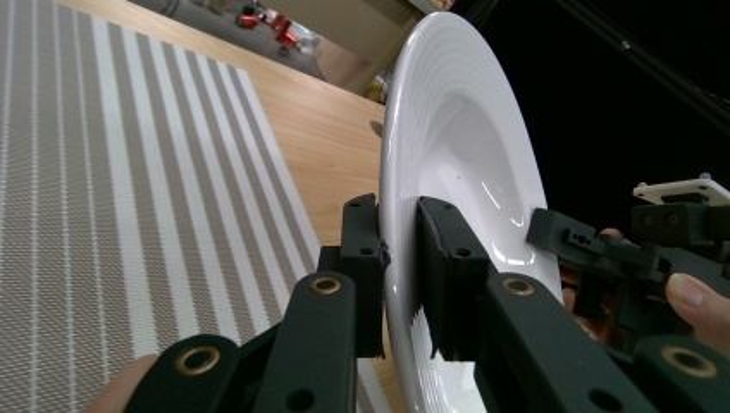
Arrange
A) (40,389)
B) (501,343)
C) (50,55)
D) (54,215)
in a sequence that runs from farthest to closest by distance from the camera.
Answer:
(50,55)
(54,215)
(40,389)
(501,343)

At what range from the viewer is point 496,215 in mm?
216

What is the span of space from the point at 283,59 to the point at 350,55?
375 millimetres

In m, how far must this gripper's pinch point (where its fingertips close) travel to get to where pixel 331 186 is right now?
0.284

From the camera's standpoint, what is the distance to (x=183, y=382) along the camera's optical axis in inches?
2.00

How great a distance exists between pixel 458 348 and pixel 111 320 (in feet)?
0.611

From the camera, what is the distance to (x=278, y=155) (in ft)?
1.206

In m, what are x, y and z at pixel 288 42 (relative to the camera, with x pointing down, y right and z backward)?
(-0.958, -0.447, -2.166)

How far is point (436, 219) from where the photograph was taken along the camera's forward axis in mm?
93

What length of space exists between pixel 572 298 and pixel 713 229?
0.323ft

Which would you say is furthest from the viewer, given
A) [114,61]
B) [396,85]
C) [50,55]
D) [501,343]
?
[114,61]

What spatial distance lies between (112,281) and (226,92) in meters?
0.239

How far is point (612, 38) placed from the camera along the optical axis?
1.169 meters

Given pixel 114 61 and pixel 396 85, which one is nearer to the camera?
pixel 396 85

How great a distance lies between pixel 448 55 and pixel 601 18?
4.553ft

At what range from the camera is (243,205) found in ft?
0.971

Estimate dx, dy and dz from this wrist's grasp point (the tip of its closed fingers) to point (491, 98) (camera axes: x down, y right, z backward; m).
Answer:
(-0.065, 0.058, -0.087)

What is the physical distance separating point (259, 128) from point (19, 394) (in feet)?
0.902

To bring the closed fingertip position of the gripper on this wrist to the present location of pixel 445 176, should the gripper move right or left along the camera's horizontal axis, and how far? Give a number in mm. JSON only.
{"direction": "right", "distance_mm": 31}

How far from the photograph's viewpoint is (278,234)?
0.299 metres

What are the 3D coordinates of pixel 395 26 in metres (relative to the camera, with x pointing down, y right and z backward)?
(-0.906, 0.150, -1.872)

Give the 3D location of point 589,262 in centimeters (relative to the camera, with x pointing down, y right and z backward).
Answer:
(3.4, 13.7, -22.6)

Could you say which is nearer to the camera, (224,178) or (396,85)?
(396,85)

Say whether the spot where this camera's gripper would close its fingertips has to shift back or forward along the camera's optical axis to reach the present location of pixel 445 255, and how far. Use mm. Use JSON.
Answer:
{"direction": "back", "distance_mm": 34}

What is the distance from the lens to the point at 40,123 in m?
0.231

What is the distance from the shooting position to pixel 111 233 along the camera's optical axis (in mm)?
216

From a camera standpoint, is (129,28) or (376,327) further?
(129,28)
